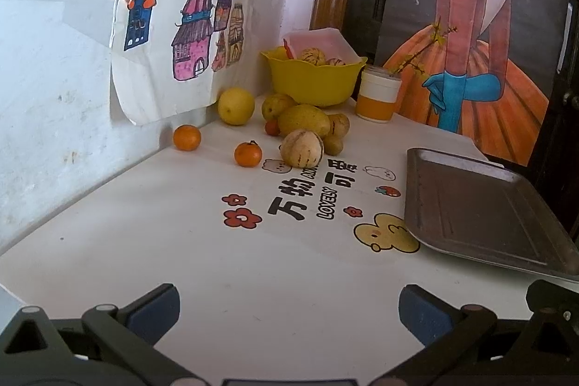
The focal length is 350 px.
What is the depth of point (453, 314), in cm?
9.2
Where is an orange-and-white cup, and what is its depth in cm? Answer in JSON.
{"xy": [377, 93], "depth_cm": 63.0}
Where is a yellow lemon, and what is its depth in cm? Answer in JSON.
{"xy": [236, 106], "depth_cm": 47.1}
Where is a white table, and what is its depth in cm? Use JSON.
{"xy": [240, 276], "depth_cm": 21.3}
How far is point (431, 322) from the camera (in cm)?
10.2
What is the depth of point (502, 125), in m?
0.91
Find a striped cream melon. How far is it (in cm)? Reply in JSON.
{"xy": [301, 148], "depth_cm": 36.8}
